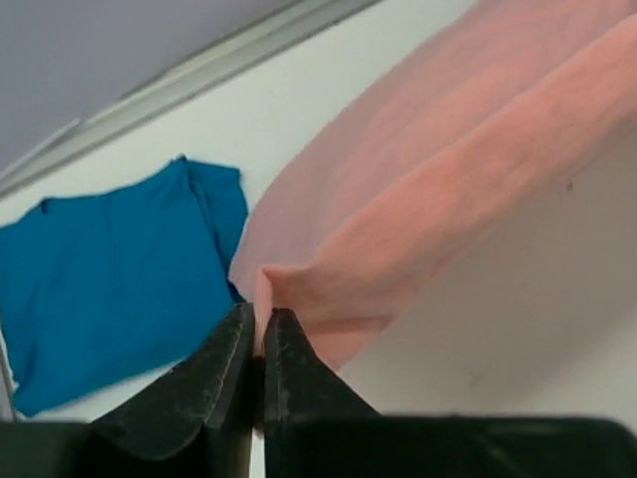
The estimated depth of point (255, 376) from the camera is 9.6 centimetres.
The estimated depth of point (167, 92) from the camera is 68.4 centimetres.
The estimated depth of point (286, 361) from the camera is 10.2 centimetres.
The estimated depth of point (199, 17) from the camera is 64.1 centimetres.
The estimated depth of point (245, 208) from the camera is 60.5 centimetres.
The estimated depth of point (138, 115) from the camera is 67.8 centimetres.
